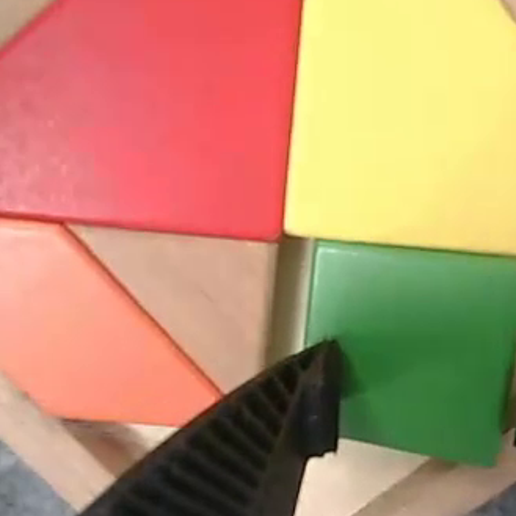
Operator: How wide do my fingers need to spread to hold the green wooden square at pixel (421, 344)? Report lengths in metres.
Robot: 0.035
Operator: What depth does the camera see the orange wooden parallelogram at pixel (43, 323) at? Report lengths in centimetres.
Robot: 12.2
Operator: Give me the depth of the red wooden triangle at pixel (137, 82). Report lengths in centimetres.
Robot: 11.2
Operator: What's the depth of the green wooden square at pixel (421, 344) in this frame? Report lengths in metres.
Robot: 0.121
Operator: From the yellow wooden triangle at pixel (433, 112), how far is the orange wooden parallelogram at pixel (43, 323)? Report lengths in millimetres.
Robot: 75
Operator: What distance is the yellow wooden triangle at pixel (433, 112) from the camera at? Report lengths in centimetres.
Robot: 11.4
